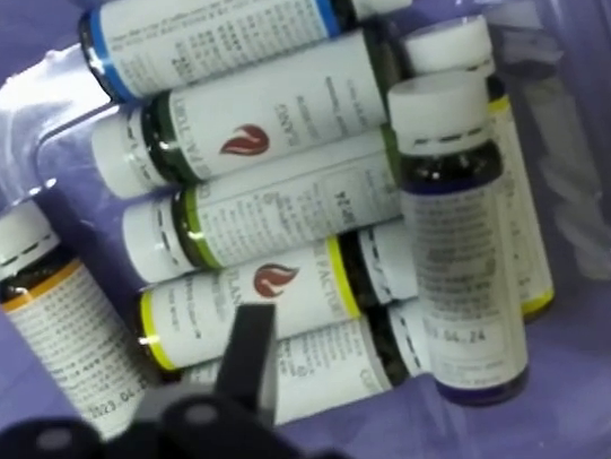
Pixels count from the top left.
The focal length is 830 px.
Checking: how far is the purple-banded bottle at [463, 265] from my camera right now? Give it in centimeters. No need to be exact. Looks like 19 cm.
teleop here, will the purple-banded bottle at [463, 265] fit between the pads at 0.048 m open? Yes.
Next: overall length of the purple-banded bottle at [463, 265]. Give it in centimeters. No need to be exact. close to 8 cm
